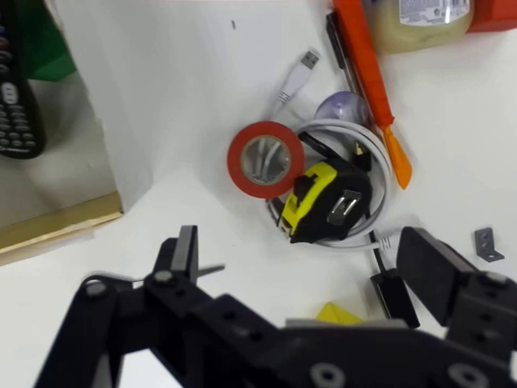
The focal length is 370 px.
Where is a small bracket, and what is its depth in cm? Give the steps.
Pixel: (487, 246)
Edge pixels: (479, 229), (492, 261)
Size in pixels = sqrt((492 - 479)^2 + (261 - 229)^2) = 35 px
Real size: about 3.3 cm
Distance from the camera = focal length * real size / size in pixels = 370 * 3.3 / 35 = 34.9 cm
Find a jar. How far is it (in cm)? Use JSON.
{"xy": [415, 37], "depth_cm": 28.4}
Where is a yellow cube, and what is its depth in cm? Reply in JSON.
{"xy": [335, 313], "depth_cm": 35.9}
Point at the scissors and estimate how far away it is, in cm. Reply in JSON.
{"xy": [210, 271], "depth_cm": 37.1}
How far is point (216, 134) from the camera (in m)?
0.34
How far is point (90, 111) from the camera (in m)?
0.33
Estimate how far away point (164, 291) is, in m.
0.11
